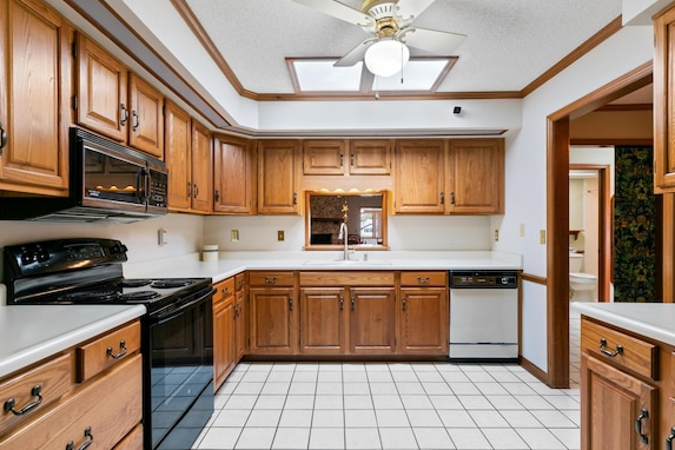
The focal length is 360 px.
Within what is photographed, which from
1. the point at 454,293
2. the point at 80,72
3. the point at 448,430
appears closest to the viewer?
the point at 80,72

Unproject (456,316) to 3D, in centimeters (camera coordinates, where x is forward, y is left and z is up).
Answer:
(316, -104, -80)

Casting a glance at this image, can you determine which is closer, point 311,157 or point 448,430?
point 448,430

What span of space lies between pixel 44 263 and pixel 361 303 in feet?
7.34

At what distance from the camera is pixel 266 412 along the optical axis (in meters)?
2.27

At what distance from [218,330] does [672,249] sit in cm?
287

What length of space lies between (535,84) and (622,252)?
272 cm

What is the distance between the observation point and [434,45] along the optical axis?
2054mm

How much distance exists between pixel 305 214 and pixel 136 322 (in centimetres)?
242

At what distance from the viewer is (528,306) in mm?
3054

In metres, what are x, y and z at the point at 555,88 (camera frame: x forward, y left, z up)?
(2.74, -1.63, 1.02)

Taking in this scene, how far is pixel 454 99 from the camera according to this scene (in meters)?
3.25

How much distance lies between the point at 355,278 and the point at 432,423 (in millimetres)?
1312

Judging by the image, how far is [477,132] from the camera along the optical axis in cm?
335

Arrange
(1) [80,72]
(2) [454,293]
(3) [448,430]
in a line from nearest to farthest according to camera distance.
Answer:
(1) [80,72] < (3) [448,430] < (2) [454,293]

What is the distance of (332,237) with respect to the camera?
12.5 feet

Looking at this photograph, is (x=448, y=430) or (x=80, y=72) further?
(x=448, y=430)

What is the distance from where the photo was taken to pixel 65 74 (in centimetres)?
143

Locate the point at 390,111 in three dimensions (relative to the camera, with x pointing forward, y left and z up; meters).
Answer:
(3.26, -0.47, 1.01)

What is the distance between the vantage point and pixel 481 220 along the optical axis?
3818 millimetres

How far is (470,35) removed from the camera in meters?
2.29

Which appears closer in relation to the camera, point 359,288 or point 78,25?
point 78,25

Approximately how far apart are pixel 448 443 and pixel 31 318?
6.65 feet
